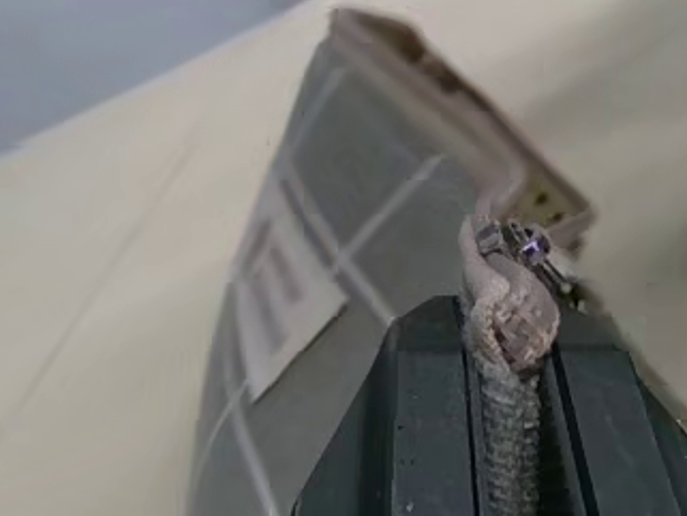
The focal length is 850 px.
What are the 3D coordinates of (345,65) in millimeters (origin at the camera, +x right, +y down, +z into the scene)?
(1, -42, 186)

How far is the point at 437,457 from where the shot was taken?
66mm

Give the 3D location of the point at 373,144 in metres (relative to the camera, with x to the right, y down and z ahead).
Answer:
(0.006, -0.022, 0.163)

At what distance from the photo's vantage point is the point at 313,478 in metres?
0.070

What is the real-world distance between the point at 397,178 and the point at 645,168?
0.413 feet

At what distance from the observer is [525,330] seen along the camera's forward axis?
0.077 meters

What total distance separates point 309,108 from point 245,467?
0.276 ft

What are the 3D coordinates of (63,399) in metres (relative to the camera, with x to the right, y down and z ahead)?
(-0.108, 0.055, 0.339)

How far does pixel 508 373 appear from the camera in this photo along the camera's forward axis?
75mm

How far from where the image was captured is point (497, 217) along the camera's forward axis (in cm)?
10.3

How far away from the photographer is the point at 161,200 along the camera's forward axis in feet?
1.590

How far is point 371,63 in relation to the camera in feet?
0.582

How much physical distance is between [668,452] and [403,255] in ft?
0.249

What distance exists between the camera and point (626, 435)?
6.8 centimetres

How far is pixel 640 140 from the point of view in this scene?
0.261 m
